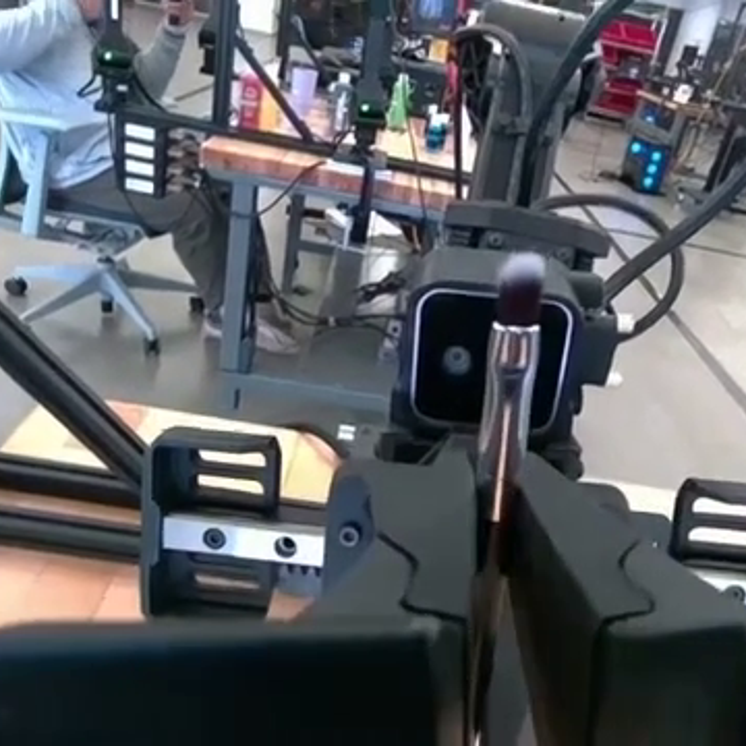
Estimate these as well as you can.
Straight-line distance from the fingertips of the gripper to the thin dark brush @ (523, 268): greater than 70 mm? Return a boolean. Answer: False
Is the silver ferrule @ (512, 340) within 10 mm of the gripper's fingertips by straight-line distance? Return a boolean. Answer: False
